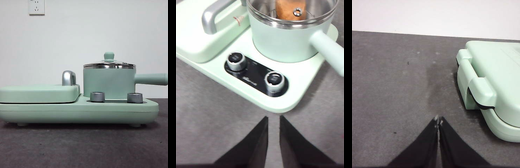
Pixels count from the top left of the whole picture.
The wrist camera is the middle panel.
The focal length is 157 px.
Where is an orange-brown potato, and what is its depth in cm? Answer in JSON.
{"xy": [286, 8], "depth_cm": 29.0}
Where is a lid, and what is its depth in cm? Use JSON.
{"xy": [298, 12], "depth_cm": 28.5}
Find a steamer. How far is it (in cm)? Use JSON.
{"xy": [288, 42], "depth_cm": 26.5}
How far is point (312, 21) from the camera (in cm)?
23.9
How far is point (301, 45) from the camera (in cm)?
27.2
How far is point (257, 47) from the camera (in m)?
0.320
